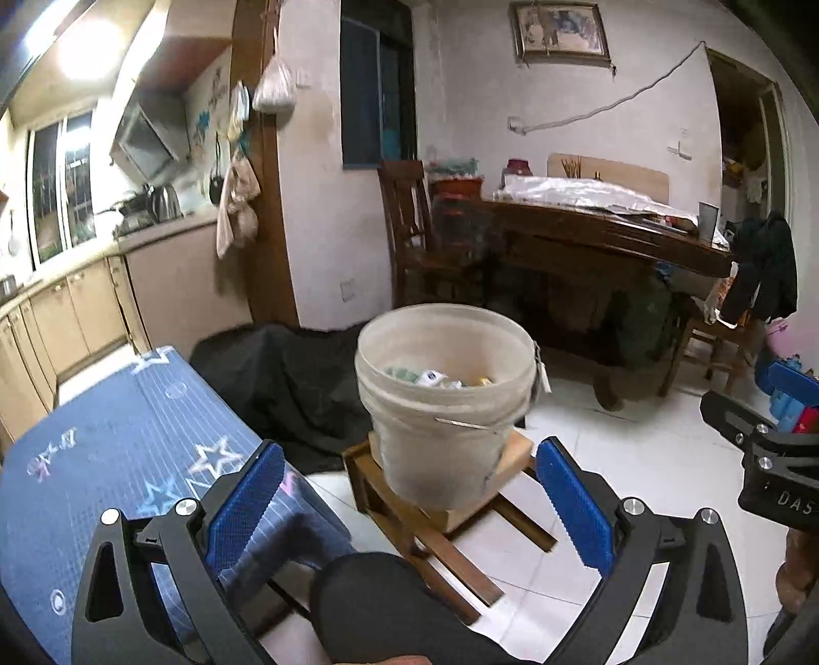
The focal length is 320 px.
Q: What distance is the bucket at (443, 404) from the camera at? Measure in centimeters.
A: Looks like 33.4 centimeters.
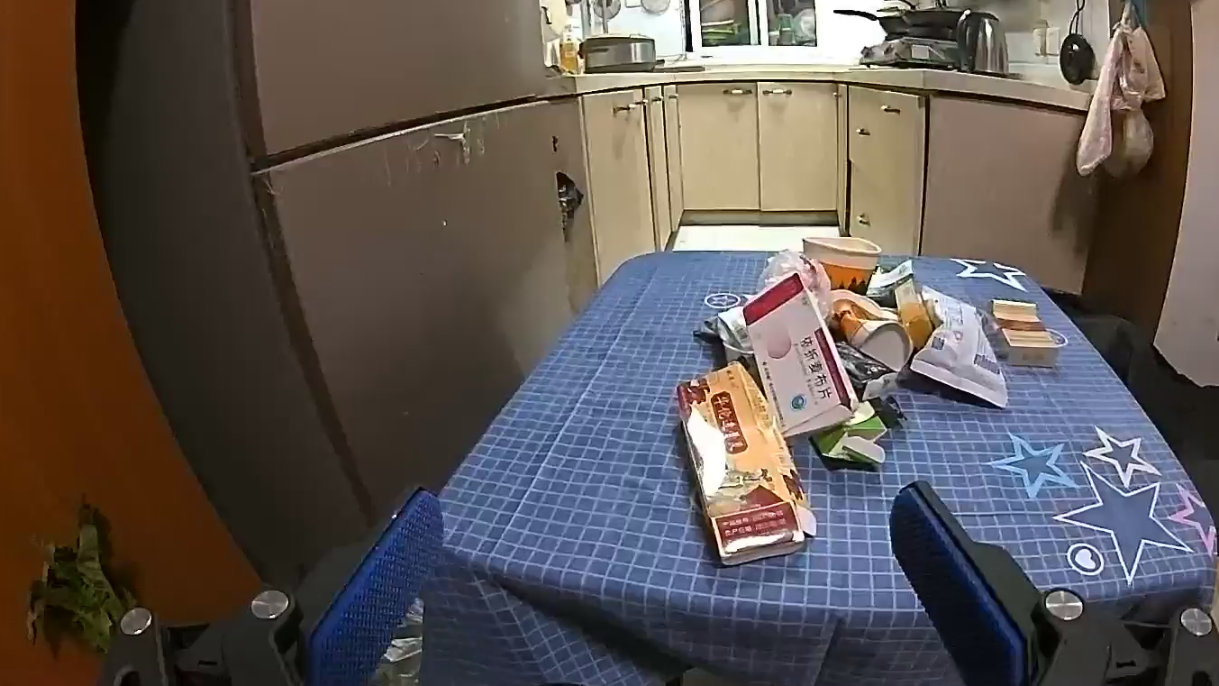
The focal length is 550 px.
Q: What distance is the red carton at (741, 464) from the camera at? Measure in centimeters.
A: Looks like 35.5 centimeters.
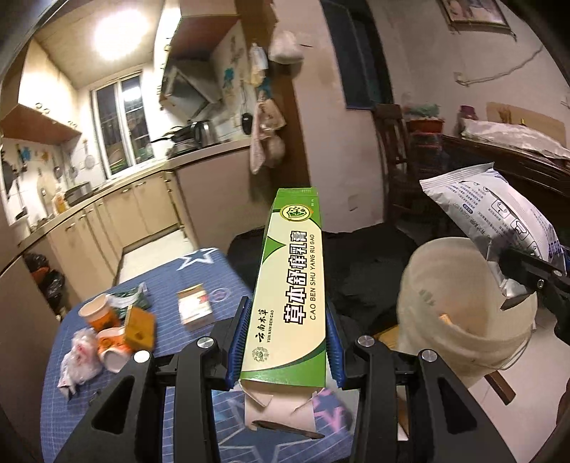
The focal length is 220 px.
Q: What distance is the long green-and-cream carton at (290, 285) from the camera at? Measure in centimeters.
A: Looks like 10.8 centimeters.
